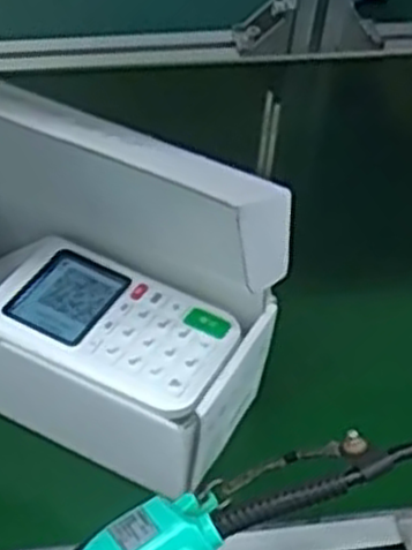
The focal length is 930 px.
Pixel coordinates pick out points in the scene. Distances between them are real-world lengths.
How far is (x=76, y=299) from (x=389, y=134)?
2.075ft

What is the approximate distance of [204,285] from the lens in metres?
0.482

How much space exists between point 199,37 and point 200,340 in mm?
346

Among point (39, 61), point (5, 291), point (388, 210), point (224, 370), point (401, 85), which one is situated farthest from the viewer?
point (388, 210)

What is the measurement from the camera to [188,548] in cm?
35.5

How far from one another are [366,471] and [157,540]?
0.087m

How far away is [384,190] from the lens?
109.9 cm

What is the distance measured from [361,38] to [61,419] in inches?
16.79

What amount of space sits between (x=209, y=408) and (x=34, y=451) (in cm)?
58.7

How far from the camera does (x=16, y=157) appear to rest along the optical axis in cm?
51.8

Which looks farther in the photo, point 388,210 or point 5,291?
point 388,210

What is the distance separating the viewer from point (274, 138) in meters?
0.794

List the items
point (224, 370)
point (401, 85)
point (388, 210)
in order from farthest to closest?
point (388, 210), point (401, 85), point (224, 370)

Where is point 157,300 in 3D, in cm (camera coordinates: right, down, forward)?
(-2.5, 1.3, 46.8)

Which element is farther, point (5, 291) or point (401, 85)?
point (401, 85)

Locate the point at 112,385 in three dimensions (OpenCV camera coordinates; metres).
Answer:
(-0.044, 0.052, 0.433)

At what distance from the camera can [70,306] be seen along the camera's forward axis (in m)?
0.471

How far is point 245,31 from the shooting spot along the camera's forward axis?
2.410 ft

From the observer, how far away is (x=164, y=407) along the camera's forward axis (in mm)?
422

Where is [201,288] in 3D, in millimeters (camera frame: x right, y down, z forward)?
(-3, 8, 484)

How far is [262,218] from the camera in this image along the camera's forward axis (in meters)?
0.357

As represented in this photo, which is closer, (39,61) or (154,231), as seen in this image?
(154,231)

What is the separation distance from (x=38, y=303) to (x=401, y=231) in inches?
30.11
